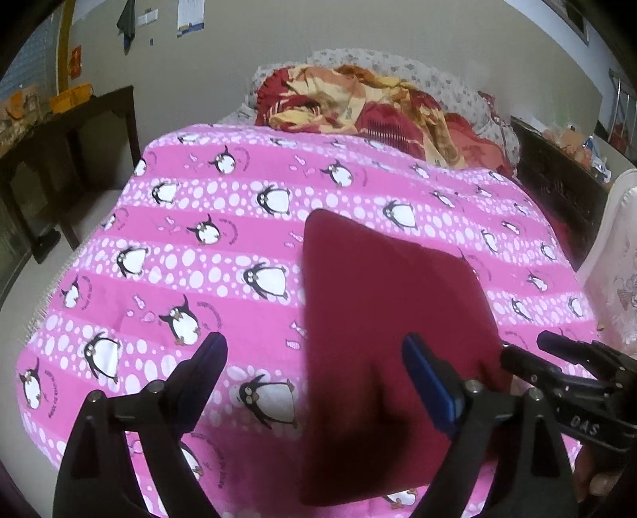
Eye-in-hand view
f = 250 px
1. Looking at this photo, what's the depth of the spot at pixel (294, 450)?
I'd estimate 16.1 centimetres.
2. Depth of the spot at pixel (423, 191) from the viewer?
I'd estimate 37.9 centimetres.
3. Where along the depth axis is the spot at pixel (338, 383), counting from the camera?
15.5 centimetres from the camera.
